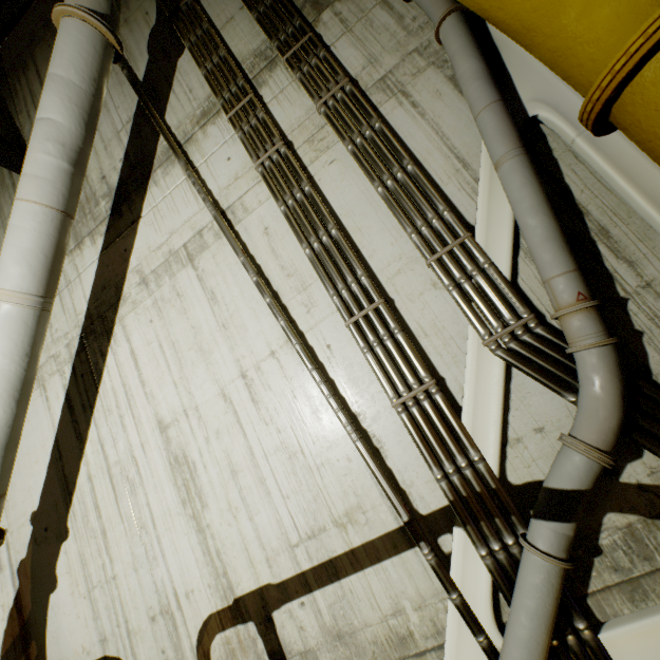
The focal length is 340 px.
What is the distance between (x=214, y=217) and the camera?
393cm

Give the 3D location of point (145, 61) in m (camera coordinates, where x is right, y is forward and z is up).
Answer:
(-2.75, 5.03, 3.99)

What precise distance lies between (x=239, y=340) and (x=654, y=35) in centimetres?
380

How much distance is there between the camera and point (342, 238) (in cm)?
332

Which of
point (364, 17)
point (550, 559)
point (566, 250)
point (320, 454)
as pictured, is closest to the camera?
point (550, 559)

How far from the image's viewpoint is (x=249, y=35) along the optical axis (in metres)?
4.33

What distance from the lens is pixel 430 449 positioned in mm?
2784

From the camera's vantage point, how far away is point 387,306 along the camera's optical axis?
3.07m

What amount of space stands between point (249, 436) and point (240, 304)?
1442 millimetres

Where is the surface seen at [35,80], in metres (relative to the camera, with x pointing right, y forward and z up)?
(-5.33, 6.11, 4.50)

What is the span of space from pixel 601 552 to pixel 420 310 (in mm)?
2179

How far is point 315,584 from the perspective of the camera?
3.08 metres

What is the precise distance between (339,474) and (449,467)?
1007 mm

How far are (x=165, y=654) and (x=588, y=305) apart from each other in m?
5.15

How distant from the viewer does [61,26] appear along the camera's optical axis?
3511 millimetres

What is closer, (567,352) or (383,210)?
(567,352)

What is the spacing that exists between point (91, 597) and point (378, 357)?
4.52 metres

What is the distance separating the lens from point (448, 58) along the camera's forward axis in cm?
332

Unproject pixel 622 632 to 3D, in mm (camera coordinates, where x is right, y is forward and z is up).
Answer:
(1929, 2227, -1993)

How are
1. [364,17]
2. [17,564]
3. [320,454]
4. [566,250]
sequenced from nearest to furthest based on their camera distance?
[566,250]
[320,454]
[364,17]
[17,564]

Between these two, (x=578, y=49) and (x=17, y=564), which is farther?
(x=17, y=564)

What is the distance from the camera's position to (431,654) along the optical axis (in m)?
2.68

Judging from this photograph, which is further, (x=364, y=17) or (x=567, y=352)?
(x=364, y=17)
